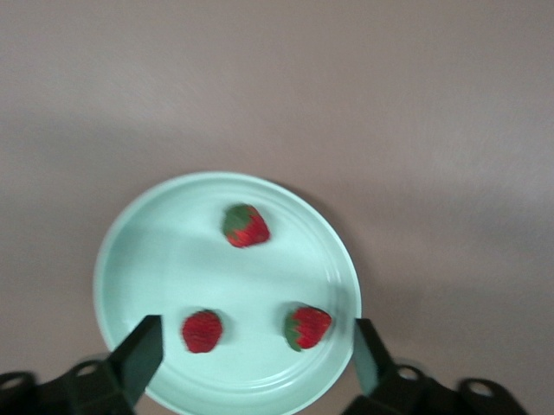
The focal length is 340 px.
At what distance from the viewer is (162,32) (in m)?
0.245

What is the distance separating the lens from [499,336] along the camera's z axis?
0.257m

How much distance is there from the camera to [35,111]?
264mm

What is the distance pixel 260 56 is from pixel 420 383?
223 mm

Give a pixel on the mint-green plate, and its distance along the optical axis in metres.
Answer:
(156, 258), 0.267 metres

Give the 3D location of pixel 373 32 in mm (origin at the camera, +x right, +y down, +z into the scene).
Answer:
(65, -125, 232)

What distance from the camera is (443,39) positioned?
8.99 inches

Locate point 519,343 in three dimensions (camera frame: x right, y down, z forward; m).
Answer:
(0.185, 0.102, 0.256)

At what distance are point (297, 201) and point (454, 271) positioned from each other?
133mm

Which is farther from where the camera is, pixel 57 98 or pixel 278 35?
pixel 57 98

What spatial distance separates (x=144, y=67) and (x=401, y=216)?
8.74 inches

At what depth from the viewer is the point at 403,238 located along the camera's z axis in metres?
0.252

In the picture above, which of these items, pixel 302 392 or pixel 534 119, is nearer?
pixel 534 119

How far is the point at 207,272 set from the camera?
26.7 cm

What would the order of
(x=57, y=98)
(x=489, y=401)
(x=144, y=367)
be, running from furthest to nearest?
(x=57, y=98) > (x=144, y=367) > (x=489, y=401)

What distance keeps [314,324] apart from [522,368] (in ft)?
0.557

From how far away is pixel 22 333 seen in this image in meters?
0.298

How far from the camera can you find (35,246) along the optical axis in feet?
0.929
